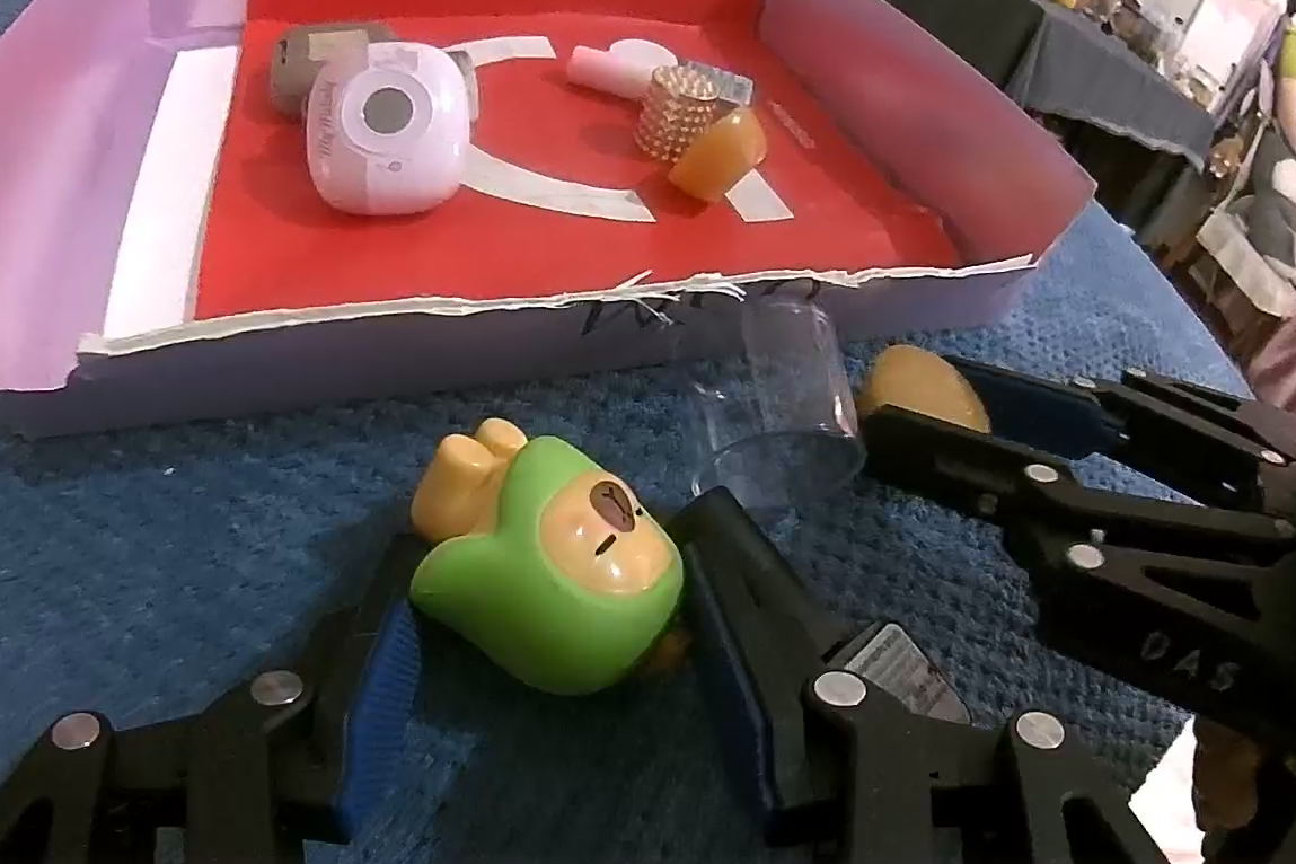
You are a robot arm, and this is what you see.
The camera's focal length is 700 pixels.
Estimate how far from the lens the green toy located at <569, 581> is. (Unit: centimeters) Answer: approximately 9.6 centimeters
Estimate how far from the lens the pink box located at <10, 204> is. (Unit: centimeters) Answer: approximately 12.2 centimeters
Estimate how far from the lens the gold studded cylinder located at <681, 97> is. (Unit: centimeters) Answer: approximately 22.2 centimeters
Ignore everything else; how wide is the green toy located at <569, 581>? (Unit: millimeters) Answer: approximately 45 millimeters
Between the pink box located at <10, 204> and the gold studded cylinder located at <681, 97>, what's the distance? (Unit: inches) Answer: approximately 8.1 inches
